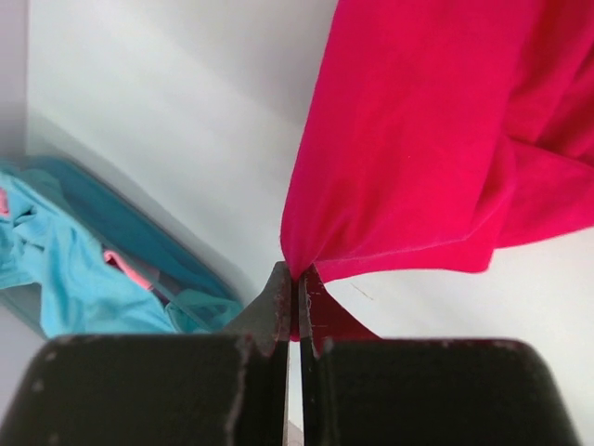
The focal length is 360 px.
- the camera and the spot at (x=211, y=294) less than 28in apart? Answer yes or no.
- yes
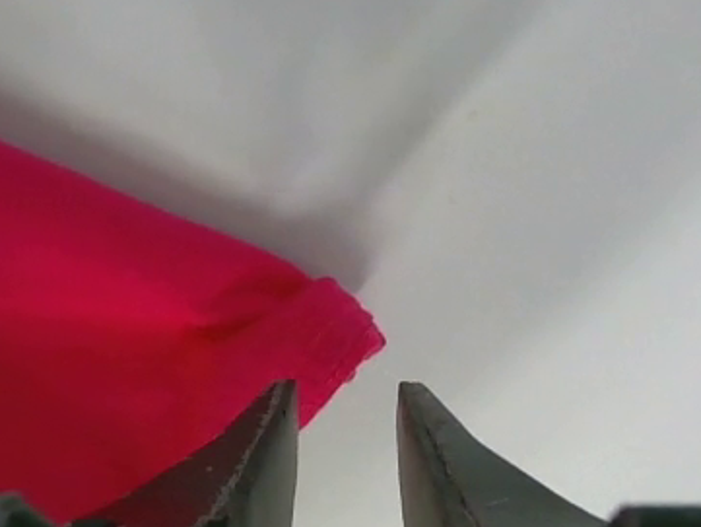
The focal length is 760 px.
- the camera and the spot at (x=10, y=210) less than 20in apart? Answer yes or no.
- yes
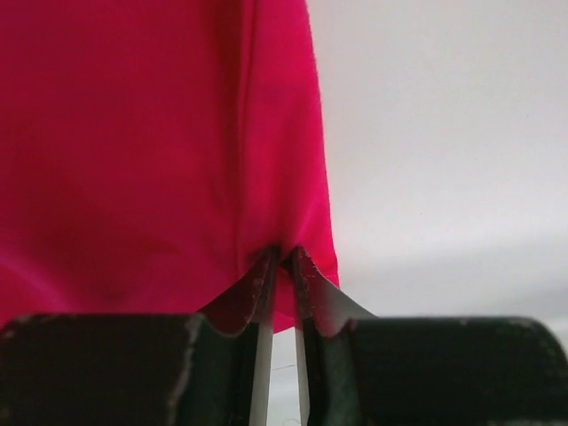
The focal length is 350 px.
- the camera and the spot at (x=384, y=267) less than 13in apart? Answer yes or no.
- yes
